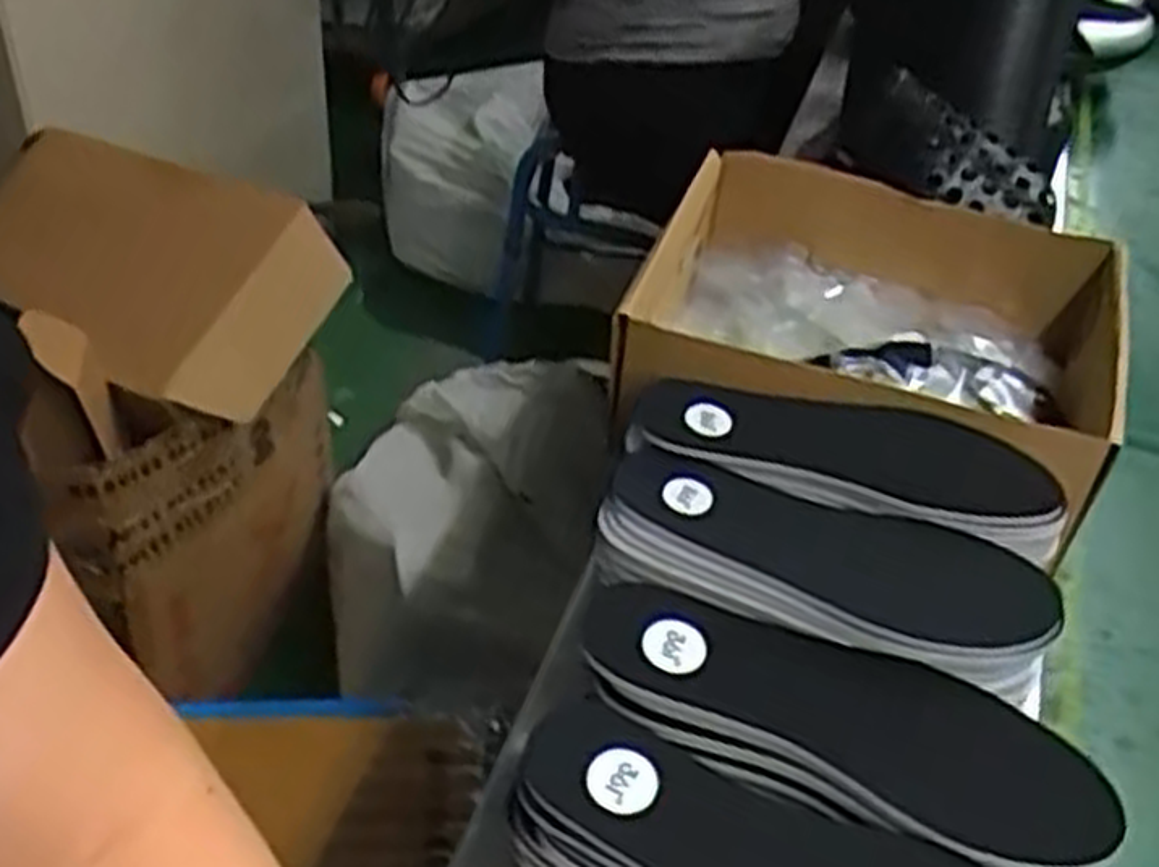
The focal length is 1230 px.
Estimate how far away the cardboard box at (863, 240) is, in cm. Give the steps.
Edges: (639, 268), (1126, 427)
Physical span ~ 30.2 cm
Span in the image = sqrt((1126 - 639)**2 + (427 - 268)**2) = 512 px
Depth = focal length * physical span / span in the image = 1230 * 30.2 / 512 = 72.6 cm
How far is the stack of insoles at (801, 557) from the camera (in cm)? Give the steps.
Edges: (605, 496), (1057, 636)
Physical span ~ 21.7 cm
Span in the image = sqrt((1057 - 605)**2 + (636 - 496)**2) = 473 px
Depth = focal length * physical span / span in the image = 1230 * 21.7 / 473 = 56.4 cm
